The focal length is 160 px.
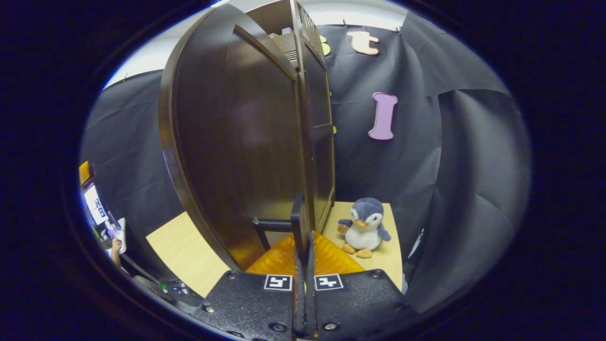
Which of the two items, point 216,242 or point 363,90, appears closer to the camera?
point 216,242

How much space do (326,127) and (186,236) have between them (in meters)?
0.847

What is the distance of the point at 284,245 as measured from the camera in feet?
0.388

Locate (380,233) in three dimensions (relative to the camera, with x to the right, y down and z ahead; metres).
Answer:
(0.229, 0.201, 0.377)

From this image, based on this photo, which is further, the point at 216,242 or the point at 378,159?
the point at 378,159

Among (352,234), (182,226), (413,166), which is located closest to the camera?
(352,234)

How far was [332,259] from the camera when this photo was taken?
0.093m

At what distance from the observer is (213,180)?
0.282 feet

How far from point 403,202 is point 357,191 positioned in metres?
0.339

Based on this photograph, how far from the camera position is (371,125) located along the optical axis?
0.721 m

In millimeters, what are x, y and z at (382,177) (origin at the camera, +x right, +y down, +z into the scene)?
(468, 22, 812)

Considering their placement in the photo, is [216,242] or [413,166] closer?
[216,242]

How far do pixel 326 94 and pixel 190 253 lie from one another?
0.916 metres

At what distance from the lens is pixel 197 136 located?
0.235 feet

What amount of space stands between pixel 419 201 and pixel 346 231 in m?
0.669

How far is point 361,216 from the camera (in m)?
0.376

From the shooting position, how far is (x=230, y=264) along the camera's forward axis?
0.100 meters

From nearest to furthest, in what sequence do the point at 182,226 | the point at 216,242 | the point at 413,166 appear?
1. the point at 216,242
2. the point at 182,226
3. the point at 413,166

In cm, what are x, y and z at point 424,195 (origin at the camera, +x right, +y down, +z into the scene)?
(76.7, 15.0, 72.2)

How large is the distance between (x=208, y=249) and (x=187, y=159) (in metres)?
0.635

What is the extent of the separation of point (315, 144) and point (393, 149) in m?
0.646

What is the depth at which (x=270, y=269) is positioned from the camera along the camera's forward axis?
0.082 metres

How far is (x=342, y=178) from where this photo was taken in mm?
863
